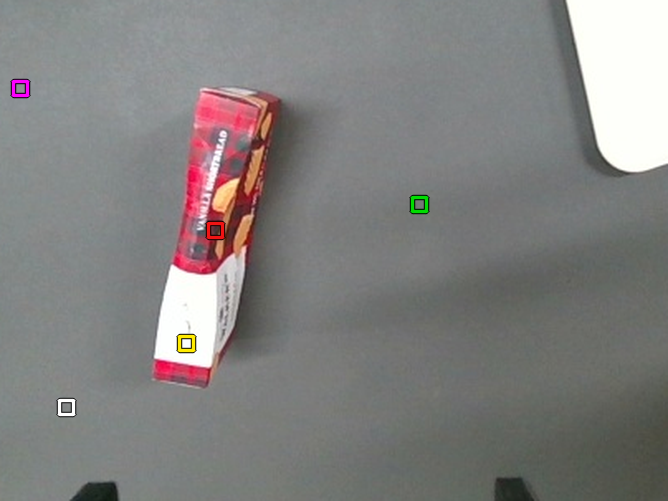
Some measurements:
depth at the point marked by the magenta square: 0.49m.
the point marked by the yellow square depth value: 0.43m.
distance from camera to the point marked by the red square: 0.41m.
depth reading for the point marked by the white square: 0.56m.
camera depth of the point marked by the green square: 0.51m.
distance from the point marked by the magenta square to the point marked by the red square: 0.21m.
